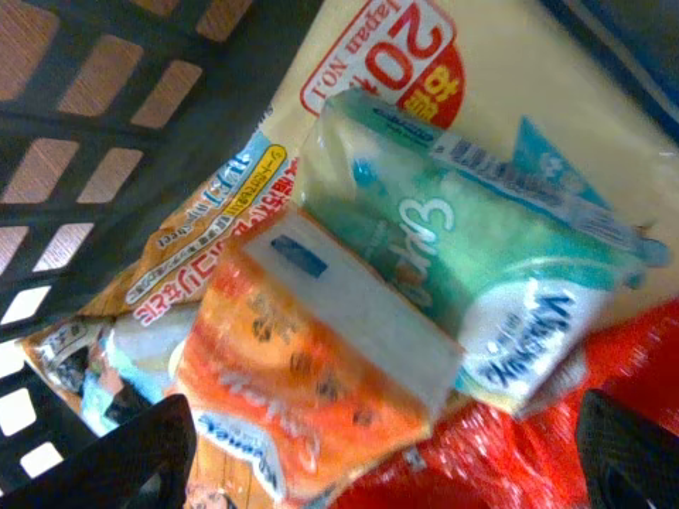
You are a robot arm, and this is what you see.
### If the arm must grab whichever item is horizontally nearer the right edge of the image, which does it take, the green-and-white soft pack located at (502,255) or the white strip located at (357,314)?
The green-and-white soft pack

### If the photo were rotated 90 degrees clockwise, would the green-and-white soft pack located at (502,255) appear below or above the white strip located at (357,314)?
Below

